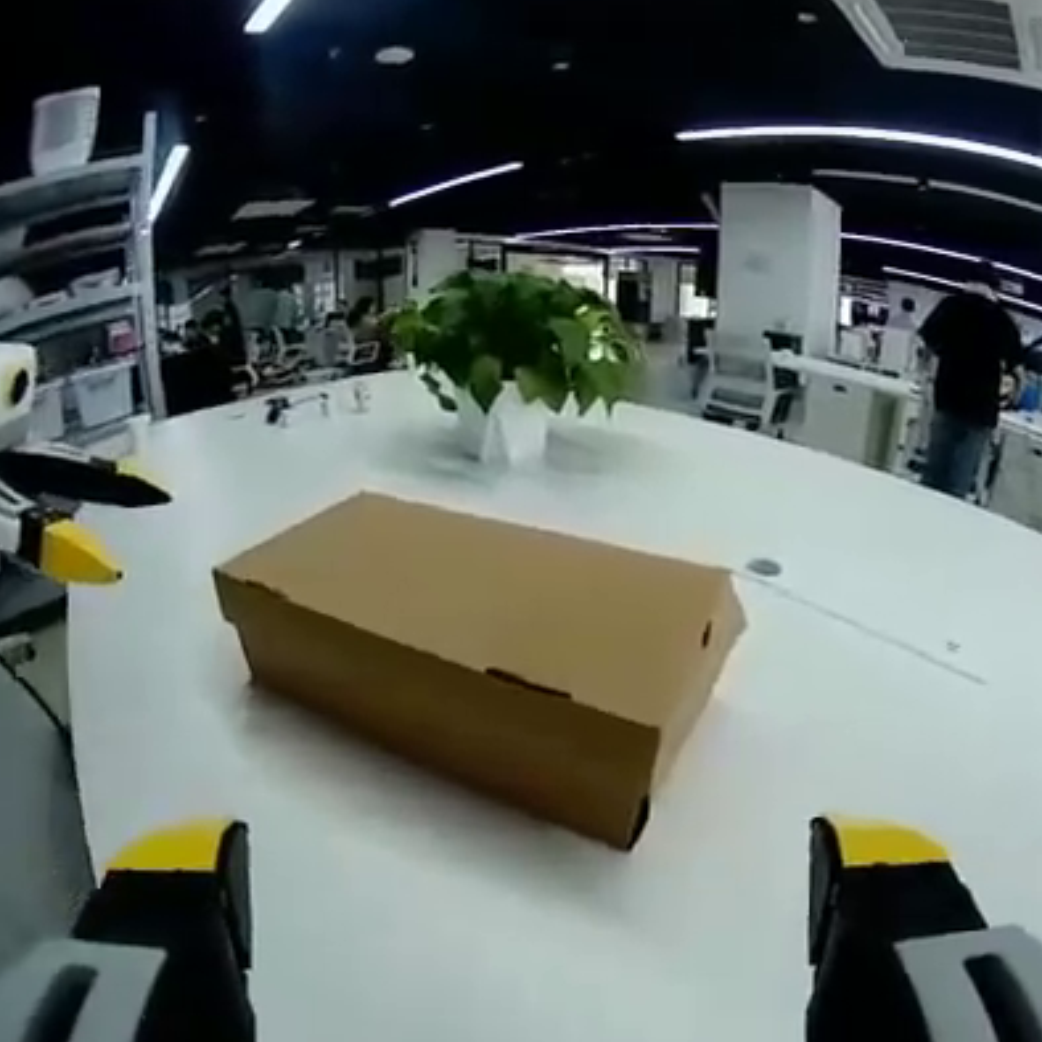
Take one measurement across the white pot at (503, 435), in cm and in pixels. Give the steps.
Physical size ~ 13.5 cm
Edge pixels: (458, 424), (546, 424)
Apparent size = 546 - 458 = 88 px
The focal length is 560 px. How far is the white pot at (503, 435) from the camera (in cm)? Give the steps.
Distance from the camera = focal length * physical size / apparent size = 560 * 13.5 / 88 = 85.9 cm
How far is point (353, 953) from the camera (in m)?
0.201
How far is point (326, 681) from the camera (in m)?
0.316
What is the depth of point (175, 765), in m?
0.291
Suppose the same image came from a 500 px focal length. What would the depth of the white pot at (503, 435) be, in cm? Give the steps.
Distance from the camera = focal length * physical size / apparent size = 500 * 13.5 / 88 = 76.7 cm
